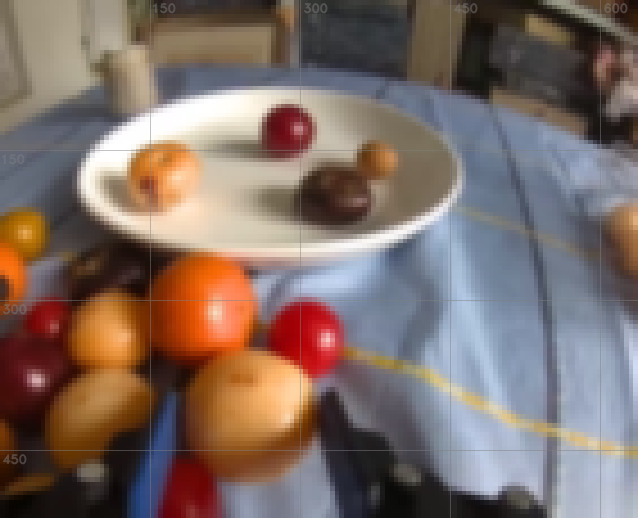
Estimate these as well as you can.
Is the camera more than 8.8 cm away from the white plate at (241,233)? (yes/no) yes
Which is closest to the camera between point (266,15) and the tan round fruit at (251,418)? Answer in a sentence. Depth-wise, of point (266,15) and the tan round fruit at (251,418), the nearer is the tan round fruit at (251,418).
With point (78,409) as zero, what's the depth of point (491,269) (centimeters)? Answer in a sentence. Point (491,269) is more remote from the camera than point (78,409) by 12.1 cm.
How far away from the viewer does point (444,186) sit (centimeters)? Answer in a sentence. By my estimate, point (444,186) is 22.4 cm from the camera.
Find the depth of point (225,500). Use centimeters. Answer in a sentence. The z-distance from the camera to point (225,500) is 10.9 cm.
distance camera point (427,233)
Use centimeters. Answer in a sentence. Looking through the camera, point (427,233) is about 23.3 cm away.
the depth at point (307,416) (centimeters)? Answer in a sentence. From where the picture was taken, point (307,416) is about 10.9 cm away.
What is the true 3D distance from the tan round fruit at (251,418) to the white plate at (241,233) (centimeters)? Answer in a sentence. From the tan round fruit at (251,418) to the white plate at (241,233) it is 13.0 cm.
